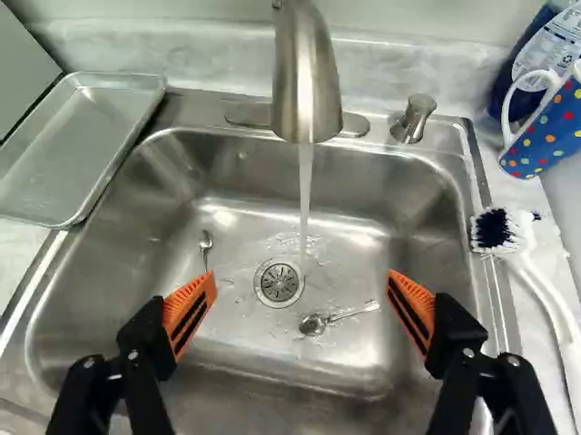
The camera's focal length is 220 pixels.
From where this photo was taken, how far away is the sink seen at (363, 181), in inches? 16 inches
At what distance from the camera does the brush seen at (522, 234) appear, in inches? 10 inches
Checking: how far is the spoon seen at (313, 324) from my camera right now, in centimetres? 45 centimetres
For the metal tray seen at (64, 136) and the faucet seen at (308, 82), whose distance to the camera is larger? the metal tray
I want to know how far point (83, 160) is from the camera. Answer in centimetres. 36 centimetres
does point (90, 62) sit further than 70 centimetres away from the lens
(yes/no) no
